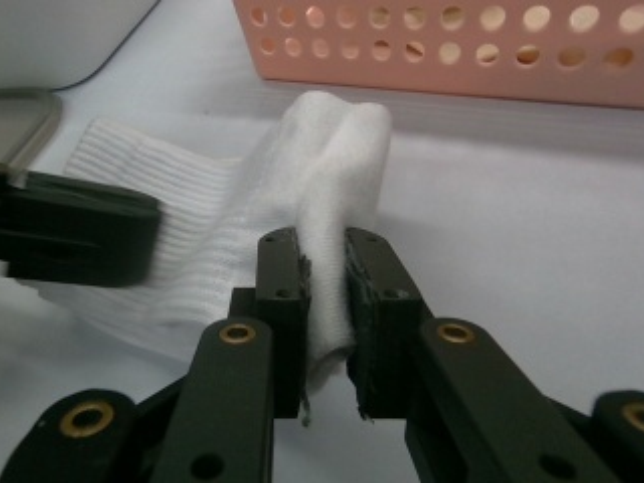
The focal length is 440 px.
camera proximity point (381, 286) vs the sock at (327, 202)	point (381, 286)
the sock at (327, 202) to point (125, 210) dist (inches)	2.2
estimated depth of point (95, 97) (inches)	10.3
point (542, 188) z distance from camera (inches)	6.6
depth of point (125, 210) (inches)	4.5
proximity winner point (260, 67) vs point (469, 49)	point (469, 49)
